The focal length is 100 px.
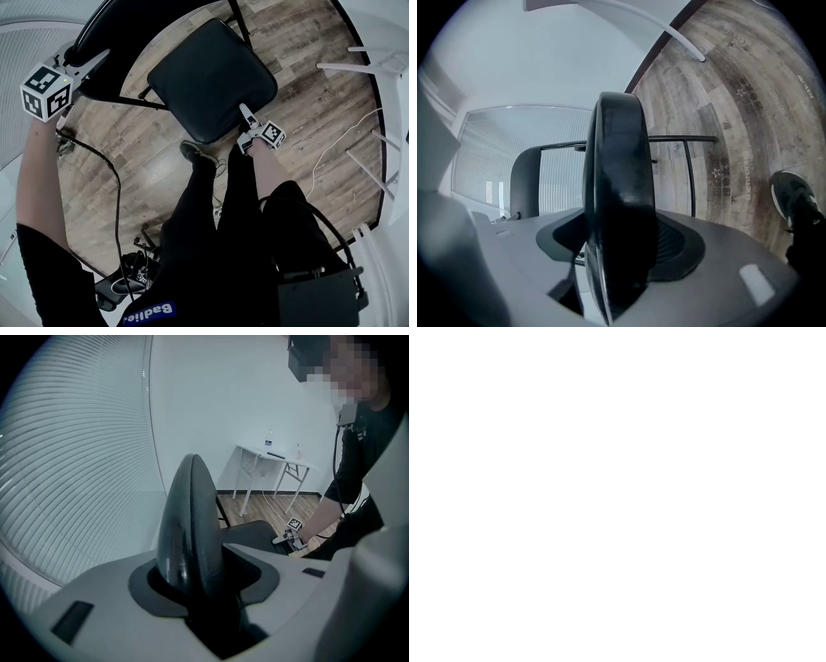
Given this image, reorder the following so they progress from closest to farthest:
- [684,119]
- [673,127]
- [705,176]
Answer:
[705,176]
[684,119]
[673,127]

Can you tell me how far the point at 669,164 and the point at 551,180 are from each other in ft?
3.04

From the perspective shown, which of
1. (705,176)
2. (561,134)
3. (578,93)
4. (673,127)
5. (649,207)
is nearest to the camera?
(649,207)

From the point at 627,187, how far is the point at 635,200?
15 millimetres

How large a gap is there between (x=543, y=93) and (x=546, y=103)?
0.745 feet

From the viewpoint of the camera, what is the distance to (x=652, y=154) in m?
0.68

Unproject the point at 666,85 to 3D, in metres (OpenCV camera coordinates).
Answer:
(0.323, -0.541, 0.532)

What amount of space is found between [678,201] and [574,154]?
880 millimetres

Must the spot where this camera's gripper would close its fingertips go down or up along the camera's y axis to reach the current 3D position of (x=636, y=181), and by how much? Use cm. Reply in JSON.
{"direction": "up", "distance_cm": 3.4}

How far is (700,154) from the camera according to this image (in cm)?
36.1

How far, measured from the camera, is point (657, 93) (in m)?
0.62

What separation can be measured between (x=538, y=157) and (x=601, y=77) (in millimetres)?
992

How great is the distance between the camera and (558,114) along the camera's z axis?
2.707ft

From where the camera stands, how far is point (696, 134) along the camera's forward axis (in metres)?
0.38

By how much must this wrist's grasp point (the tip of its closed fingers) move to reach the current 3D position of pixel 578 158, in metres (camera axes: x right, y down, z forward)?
(-0.375, -0.085, 0.740)

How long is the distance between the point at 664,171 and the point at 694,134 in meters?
0.28

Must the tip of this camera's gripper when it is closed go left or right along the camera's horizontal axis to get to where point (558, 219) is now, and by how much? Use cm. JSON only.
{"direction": "left", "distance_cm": 4.6}

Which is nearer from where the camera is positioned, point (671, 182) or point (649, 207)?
point (649, 207)

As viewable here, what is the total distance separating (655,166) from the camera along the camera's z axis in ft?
2.14

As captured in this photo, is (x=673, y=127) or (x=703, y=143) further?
(x=673, y=127)

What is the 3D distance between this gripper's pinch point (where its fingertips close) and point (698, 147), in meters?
0.47

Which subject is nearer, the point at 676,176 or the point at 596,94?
the point at 676,176

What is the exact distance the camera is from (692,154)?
40.2 cm

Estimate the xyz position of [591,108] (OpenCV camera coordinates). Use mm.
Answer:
(-321, -592, 953)

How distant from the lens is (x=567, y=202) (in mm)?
754

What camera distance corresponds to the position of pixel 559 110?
0.83 metres

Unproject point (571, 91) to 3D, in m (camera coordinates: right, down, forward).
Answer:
(-0.583, -0.840, 0.922)
